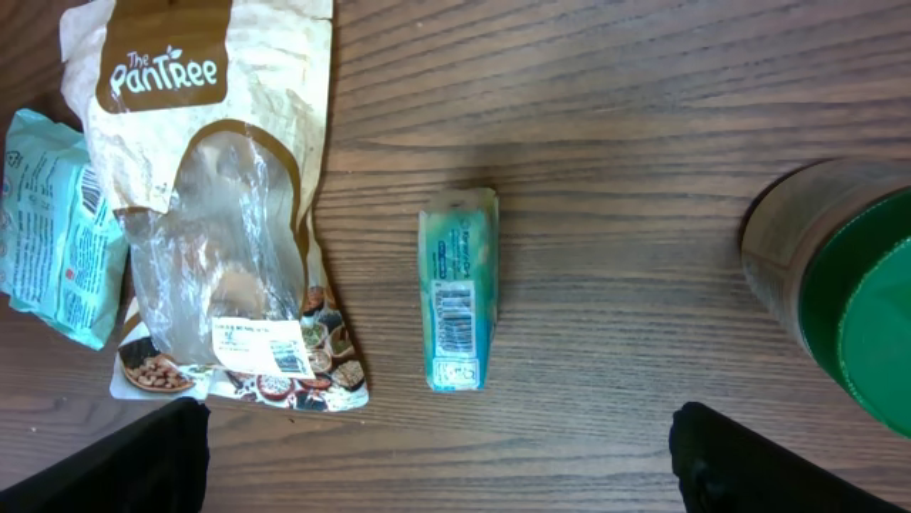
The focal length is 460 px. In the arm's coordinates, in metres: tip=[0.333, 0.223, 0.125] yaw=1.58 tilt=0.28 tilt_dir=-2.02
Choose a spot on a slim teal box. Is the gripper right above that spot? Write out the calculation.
Slim teal box: at (459, 297)
Going straight down, the gripper lands at: (522, 247)
Gap right in the picture ≈ -0.017 m
Gap up in the picture ≈ -0.006 m
Picture right, in the arm's axes = (cos(yaw), sin(yaw)) = (cos(1.58), sin(1.58)) = (-0.009, 1.000)
Picture up, in the arm's axes = (-sin(yaw), cos(yaw)) = (-1.000, -0.009)
Move = gap right × picture right + gap up × picture up = -0.017 × (-0.009, 1.000) + (-0.006) × (-1.000, -0.009) = (0.006, -0.017) m
Goal = tip + move = (0.333, 0.223) + (0.006, -0.017) = (0.339, 0.206) m
Distance to move = √(0.006² + (-0.017)²) = 0.018 m
Lined up (within 0.02 m)? 0.018 < 0.02, so yes
